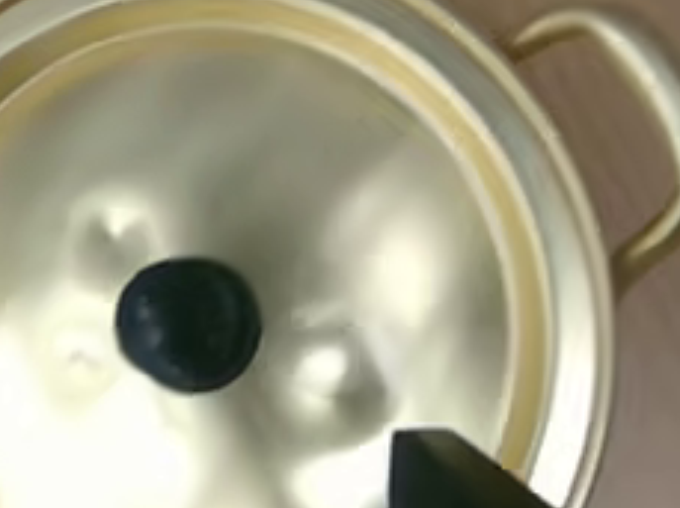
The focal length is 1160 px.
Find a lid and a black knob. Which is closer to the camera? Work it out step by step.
Lid: at (212, 215), depth ~ 25.4 cm
Black knob: at (185, 310), depth ~ 21.9 cm
Compare the depths: 21.9 < 25.4
Closer to the camera: black knob
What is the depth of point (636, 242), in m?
0.23
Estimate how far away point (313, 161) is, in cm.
25.2
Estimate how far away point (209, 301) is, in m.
0.22
